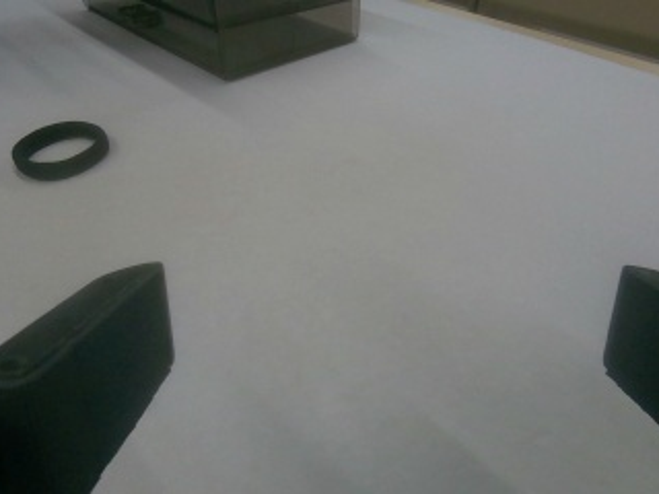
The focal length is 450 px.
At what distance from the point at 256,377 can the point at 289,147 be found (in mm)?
143

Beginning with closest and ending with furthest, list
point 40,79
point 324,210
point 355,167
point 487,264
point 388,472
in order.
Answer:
point 388,472 < point 487,264 < point 324,210 < point 355,167 < point 40,79

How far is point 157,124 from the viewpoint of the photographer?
0.266 metres

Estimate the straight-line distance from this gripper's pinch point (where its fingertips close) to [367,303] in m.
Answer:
0.057

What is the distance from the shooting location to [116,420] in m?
0.072

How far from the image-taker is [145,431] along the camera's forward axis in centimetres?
13.1

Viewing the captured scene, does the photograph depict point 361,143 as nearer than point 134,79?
Yes

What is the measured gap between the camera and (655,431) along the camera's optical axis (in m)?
0.130

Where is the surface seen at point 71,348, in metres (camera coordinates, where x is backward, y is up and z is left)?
(-0.062, -0.014, 0.035)

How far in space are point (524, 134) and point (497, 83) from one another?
7.5cm

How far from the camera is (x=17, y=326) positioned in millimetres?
158

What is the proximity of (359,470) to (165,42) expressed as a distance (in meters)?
0.341

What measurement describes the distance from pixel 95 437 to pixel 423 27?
0.430 metres

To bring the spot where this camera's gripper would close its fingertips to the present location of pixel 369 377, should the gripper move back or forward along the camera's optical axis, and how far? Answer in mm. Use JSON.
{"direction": "forward", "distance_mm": 33}

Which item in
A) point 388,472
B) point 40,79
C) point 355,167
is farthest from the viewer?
point 40,79

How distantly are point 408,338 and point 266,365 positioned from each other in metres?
0.049

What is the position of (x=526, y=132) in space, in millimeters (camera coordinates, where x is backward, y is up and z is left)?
(-265, 69, -119)

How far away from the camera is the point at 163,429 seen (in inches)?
5.18

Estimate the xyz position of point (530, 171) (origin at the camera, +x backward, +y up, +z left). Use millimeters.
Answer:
(-234, 40, -107)

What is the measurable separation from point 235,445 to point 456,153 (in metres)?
0.188

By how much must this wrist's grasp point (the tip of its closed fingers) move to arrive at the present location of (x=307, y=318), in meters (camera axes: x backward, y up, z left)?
(-0.050, -0.019, 0.021)

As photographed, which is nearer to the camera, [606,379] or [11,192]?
[606,379]

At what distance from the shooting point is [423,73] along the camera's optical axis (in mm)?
330

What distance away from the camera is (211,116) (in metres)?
0.274

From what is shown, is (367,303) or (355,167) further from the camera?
(355,167)

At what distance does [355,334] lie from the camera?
0.514 feet

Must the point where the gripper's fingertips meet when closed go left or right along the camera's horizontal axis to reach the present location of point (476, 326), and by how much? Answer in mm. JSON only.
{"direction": "right", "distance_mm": 40}
